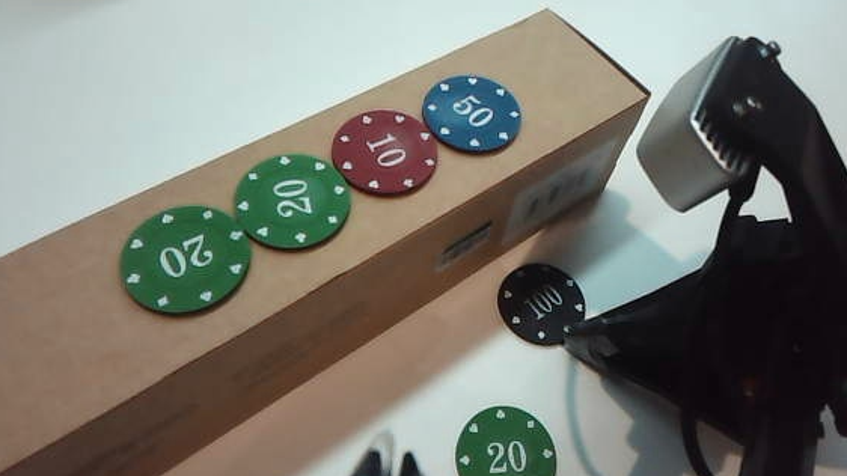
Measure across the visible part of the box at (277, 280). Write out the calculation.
Actual size ≈ 8.9 cm
Opposite edges: (203, 166), (331, 363)
Apparent size = √((331 - 203)² + (363 - 166)²) = 235 px
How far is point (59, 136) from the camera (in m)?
0.32
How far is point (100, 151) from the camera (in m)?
0.32
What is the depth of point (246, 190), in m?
0.23
